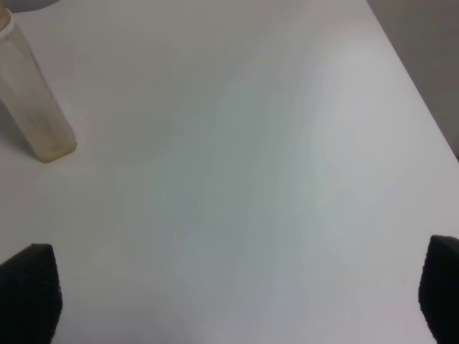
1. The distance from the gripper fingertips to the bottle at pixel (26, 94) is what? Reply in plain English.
39.5 centimeters, roughly.
